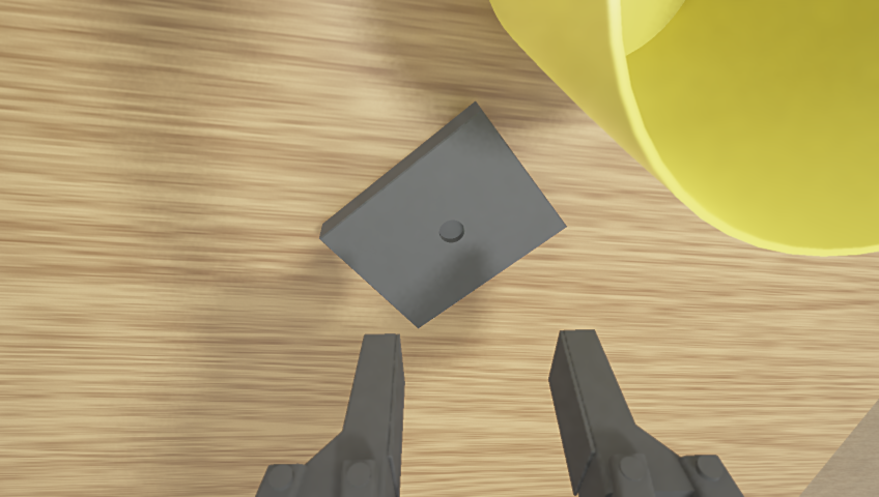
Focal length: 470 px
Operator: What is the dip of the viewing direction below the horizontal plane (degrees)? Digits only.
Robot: 59
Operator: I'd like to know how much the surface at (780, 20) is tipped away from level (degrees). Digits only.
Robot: 86
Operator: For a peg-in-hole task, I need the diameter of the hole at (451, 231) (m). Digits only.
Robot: 0.01
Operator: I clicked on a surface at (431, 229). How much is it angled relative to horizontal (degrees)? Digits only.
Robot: 0
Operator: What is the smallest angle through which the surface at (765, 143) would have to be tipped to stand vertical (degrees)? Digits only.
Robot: 4
